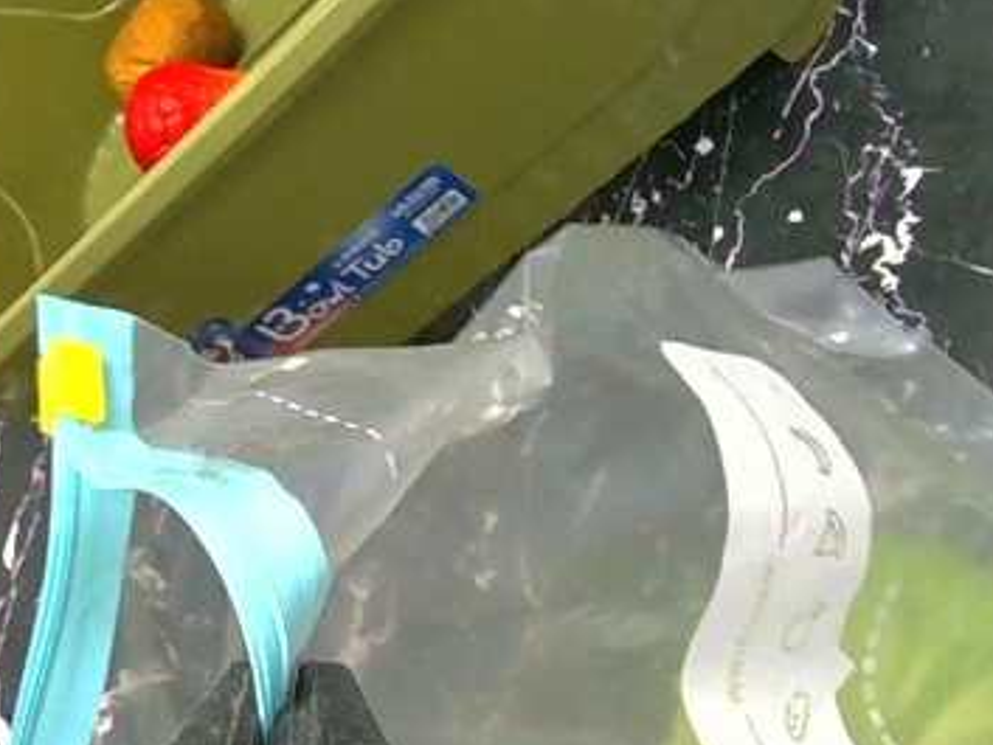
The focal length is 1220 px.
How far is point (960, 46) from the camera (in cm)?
38.1
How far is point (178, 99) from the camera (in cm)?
51.1
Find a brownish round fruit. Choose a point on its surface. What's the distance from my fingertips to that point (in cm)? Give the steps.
Where the fingertips would meet: pixel (273, 687), depth ≈ 14.9 cm
Brownish round fruit: pixel (178, 26), depth ≈ 55.0 cm
Ahead = object depth − fingertip depth = 55.0 − 14.9 = 40.1 cm
Right of the fingertips ≈ -6.6 cm
Down from the fingertips ≈ -25.2 cm
Straight-line distance = √(ahead² + right² + down²) = √(40.1² + (-6.6)² + (-25.2)²) = 47.8 cm
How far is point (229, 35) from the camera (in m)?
0.567
